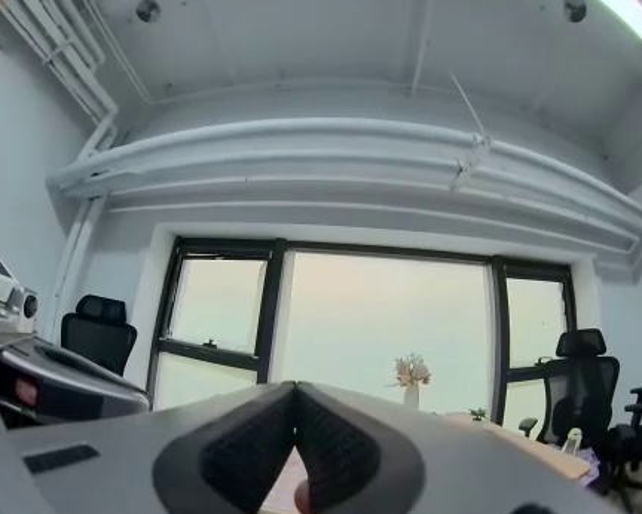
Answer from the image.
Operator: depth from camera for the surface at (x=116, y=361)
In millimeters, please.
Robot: 1030 millimeters
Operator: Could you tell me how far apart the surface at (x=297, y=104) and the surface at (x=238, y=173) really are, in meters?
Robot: 0.95 meters
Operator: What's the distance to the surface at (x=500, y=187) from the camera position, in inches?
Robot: 46 inches
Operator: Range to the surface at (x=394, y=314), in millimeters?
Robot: 1553 millimeters
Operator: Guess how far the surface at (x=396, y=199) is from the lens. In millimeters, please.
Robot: 1465 millimeters
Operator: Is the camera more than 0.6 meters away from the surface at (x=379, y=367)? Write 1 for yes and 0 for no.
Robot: 1
